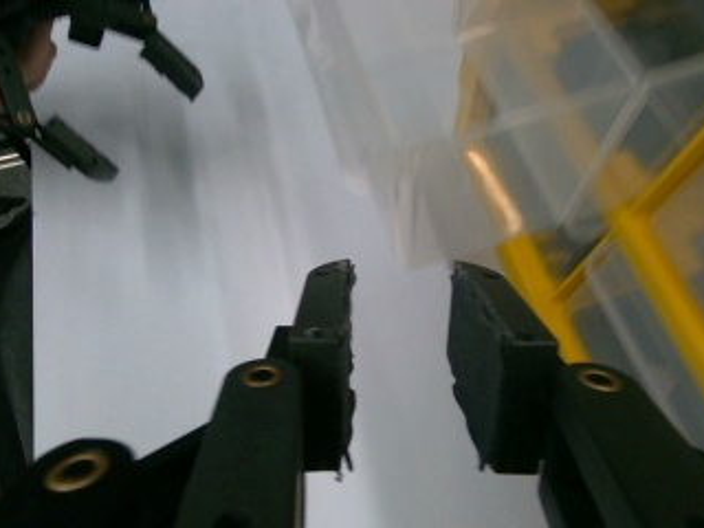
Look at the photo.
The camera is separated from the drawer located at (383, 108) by 37.3 cm.
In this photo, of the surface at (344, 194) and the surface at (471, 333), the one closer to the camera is the surface at (471, 333).
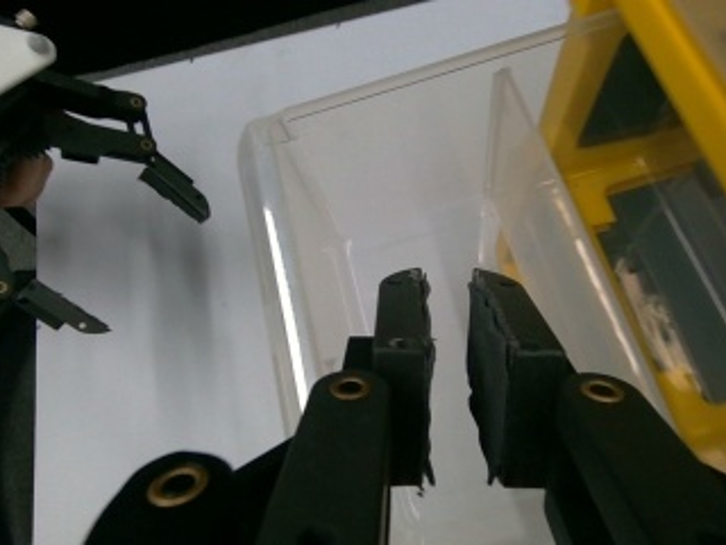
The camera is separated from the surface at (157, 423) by 31.9 cm.
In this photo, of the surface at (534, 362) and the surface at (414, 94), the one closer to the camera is the surface at (534, 362).
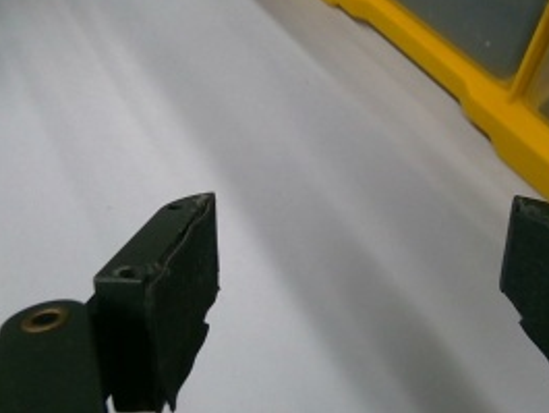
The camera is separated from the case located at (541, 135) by 19.7 cm.
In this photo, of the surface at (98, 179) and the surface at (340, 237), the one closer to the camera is the surface at (340, 237).
